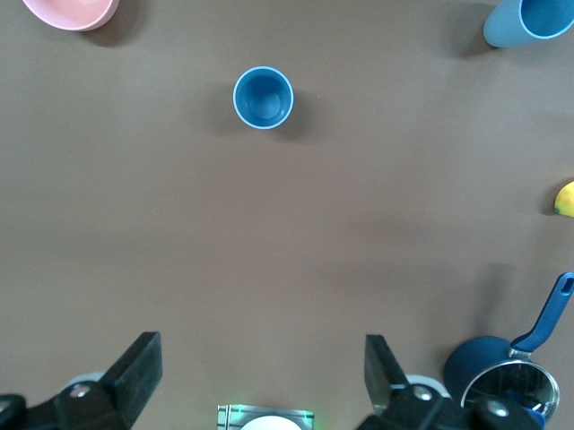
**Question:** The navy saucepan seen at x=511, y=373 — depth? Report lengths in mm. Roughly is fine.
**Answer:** 600 millimeters

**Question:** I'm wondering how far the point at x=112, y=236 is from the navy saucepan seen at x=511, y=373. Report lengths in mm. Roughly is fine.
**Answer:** 739 millimeters

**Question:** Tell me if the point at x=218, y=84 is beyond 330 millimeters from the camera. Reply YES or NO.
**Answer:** YES

